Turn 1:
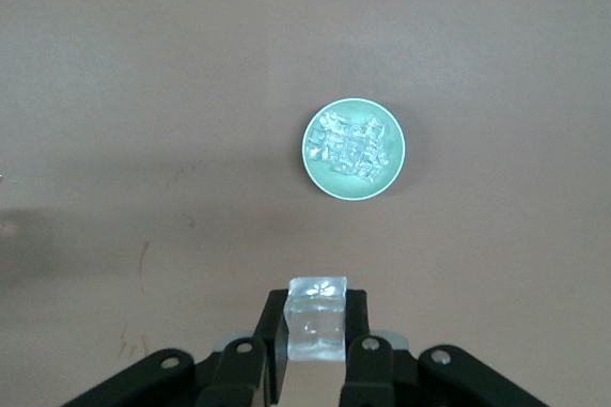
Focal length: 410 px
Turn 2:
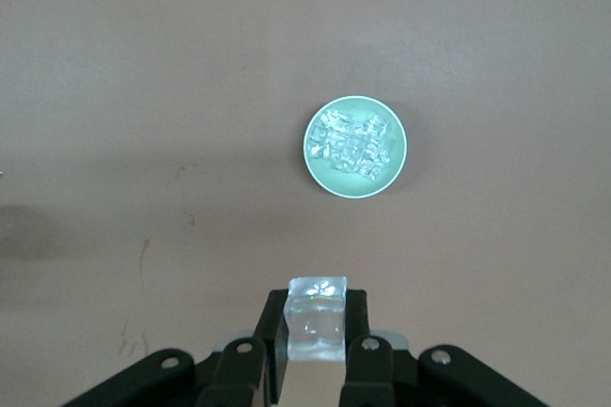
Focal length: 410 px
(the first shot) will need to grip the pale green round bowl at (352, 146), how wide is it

139 millimeters

